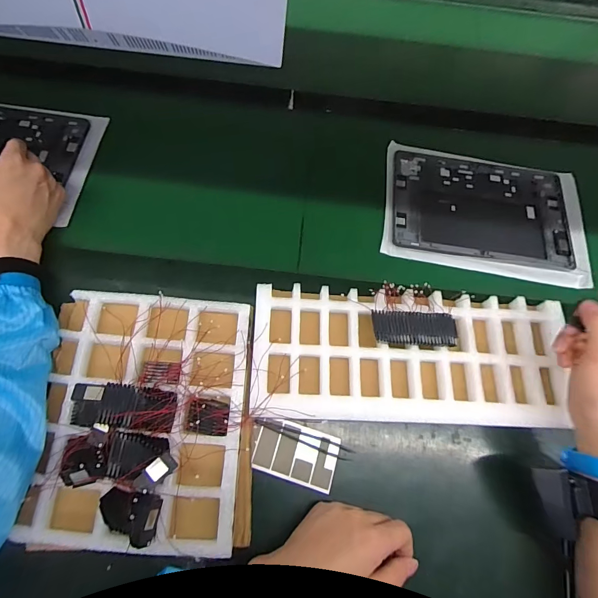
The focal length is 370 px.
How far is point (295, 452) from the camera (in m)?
0.40
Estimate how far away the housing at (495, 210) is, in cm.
54.5
